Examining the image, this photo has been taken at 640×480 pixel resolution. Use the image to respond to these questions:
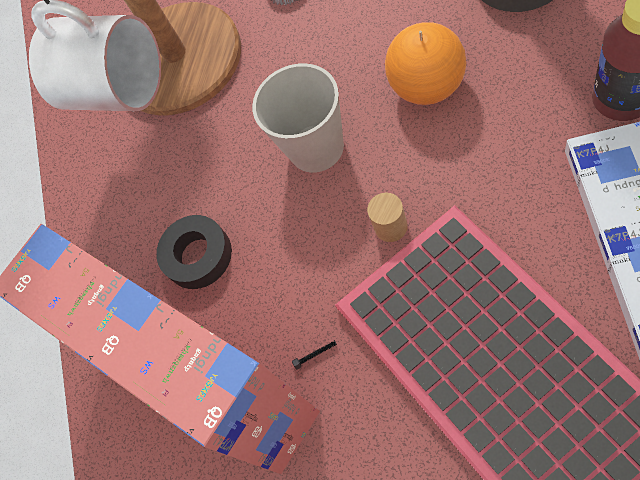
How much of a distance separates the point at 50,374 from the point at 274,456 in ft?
3.40

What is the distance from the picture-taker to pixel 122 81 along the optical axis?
636mm

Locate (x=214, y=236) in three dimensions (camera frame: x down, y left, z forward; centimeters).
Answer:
(-0.3, 9.3, 61.2)

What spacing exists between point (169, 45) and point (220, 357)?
393 millimetres

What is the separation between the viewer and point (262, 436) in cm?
46.5

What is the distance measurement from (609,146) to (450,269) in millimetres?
163

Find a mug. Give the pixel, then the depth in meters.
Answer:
(83, 59), 0.560 meters

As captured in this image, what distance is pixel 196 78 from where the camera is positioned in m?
0.70

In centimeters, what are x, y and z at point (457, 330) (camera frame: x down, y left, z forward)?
(6.9, -10.5, 53.1)

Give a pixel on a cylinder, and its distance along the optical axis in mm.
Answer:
[387, 217], 562 mm

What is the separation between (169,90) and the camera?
27.50 inches

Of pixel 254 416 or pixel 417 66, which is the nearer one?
pixel 254 416

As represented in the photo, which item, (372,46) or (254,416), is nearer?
(254,416)

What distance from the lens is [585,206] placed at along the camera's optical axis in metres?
0.56

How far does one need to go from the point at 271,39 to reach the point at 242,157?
13.9 centimetres

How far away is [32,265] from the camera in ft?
1.55

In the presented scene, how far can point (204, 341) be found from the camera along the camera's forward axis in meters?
0.42

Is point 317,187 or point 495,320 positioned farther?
point 317,187

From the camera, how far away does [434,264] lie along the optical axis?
0.56 m
